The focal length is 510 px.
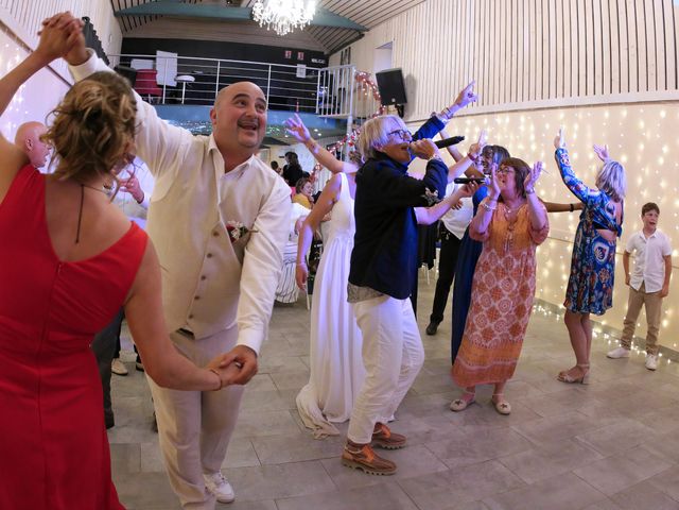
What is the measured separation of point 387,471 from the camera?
2656 millimetres

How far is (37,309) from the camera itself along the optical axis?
1054mm

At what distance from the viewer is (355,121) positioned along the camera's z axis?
13.0m

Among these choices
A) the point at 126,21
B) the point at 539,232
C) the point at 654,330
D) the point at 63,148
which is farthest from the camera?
the point at 126,21

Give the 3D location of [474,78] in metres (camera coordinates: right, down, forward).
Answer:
(2.30, -3.00, 8.74)

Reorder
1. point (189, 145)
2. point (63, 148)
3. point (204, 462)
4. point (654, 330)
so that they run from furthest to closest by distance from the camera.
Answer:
point (654, 330), point (204, 462), point (189, 145), point (63, 148)

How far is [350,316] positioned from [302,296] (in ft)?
12.2

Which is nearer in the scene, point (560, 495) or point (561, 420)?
point (560, 495)

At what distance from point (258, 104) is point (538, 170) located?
2.07 metres

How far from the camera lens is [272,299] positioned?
5.78 ft

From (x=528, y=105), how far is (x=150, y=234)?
6798 millimetres

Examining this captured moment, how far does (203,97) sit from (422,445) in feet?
44.4

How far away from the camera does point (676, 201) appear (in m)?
5.36

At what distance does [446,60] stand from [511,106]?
2.44 meters

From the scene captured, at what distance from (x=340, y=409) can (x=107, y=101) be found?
8.46 feet

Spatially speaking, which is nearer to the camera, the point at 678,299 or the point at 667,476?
the point at 667,476

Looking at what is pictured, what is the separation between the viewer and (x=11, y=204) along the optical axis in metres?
1.06

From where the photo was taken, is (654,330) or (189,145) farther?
(654,330)

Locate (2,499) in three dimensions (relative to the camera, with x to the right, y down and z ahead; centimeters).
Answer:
(-70, 51, 106)

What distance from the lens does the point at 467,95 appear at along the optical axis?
318cm

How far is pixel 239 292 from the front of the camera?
1.96 meters

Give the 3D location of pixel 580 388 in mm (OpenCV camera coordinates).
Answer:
(1935, 1067, 4125)

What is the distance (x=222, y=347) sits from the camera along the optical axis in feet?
6.61
